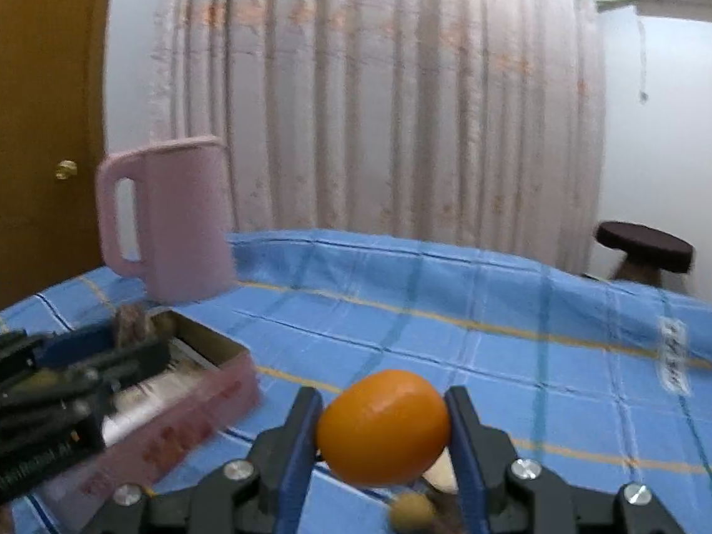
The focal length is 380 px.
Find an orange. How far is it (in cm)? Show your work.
Position in the image: (386, 428)
Edge pixels: (328, 465), (441, 397)
Span in the image = sqrt((441 - 328)^2 + (465 - 397)^2) = 132 px
True span ≈ 3.7 cm
Distance from the camera = focal length * true span / span in the image = 380 * 3.7 / 132 = 10.7 cm
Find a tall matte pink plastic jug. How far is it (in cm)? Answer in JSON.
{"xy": [185, 262], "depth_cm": 45.5}
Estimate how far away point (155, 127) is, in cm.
81.2
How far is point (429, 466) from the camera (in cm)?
10.3
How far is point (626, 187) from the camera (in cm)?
207.8
